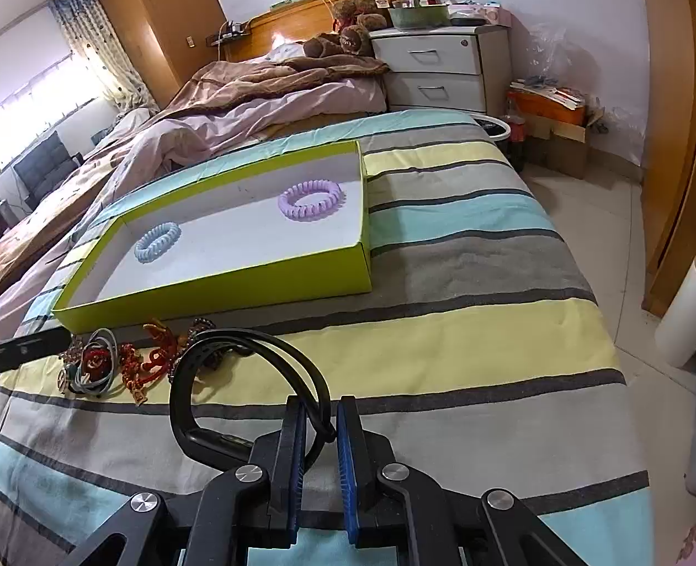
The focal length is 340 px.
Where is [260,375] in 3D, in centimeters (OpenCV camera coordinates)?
(-4.6, 4.8, 16.9)

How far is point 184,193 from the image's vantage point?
1.025 feet

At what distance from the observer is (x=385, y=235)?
22.4 centimetres

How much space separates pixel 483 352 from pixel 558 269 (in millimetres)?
77

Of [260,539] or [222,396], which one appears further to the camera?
[222,396]

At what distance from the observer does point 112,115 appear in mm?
2102

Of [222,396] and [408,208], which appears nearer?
[222,396]

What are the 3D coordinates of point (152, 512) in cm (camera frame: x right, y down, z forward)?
(-4.1, 4.8, 5.1)

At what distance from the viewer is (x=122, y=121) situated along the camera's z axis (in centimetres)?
207.1

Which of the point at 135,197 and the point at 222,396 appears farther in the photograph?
the point at 135,197

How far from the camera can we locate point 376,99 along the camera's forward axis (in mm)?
1100

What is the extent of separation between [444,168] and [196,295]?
0.221m

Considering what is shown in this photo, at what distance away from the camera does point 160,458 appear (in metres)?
0.141

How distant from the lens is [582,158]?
102.0 cm

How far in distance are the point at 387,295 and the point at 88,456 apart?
0.215 metres

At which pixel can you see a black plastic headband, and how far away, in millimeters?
[232,371], 174 millimeters

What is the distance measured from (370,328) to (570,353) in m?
0.105

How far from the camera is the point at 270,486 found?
0.227 feet
